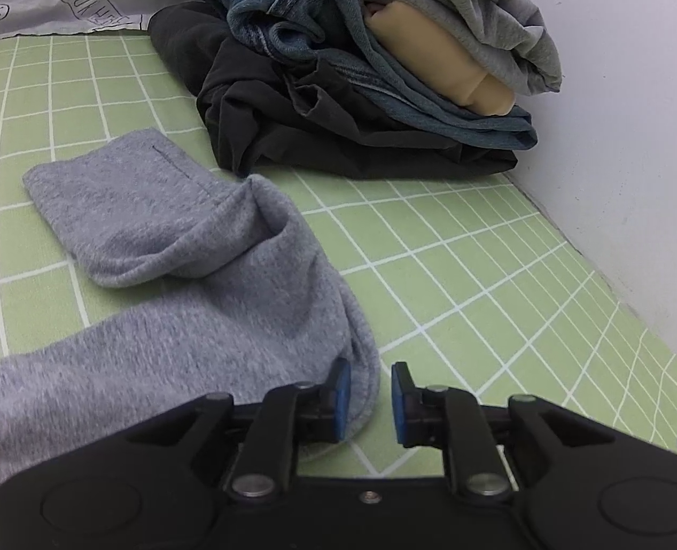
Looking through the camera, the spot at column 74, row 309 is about 14 cm away.
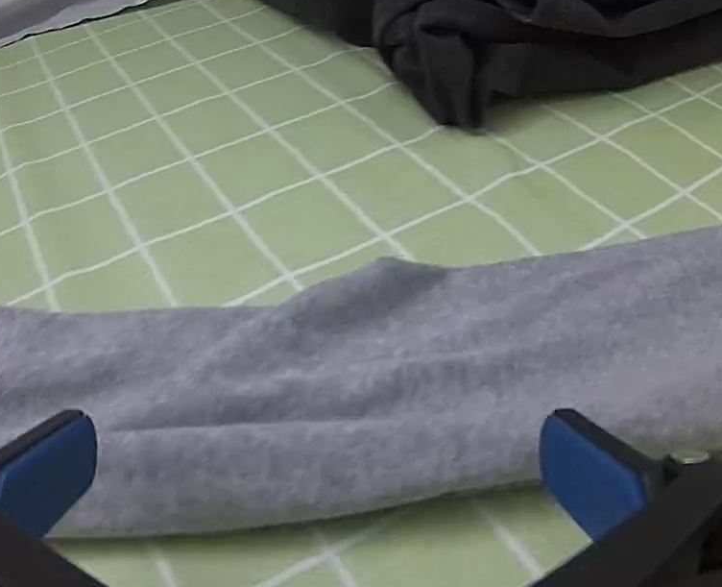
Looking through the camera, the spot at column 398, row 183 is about 28 cm away.
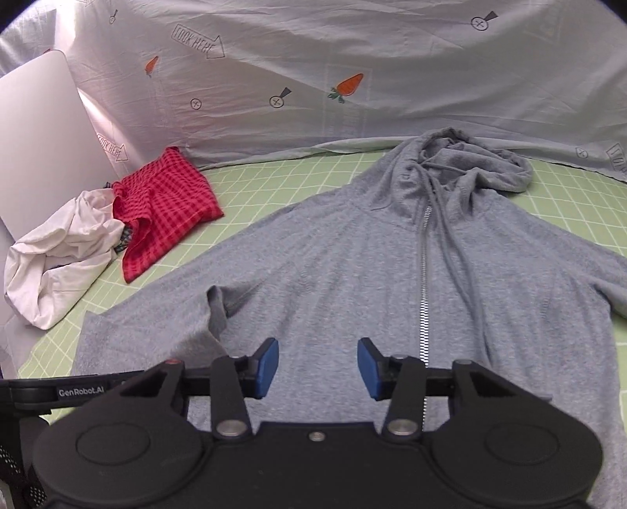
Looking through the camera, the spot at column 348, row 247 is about 29 cm away.
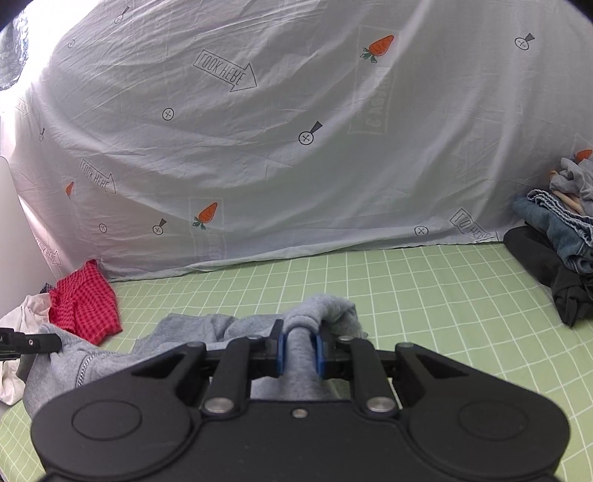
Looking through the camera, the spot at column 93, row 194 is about 55 cm away.
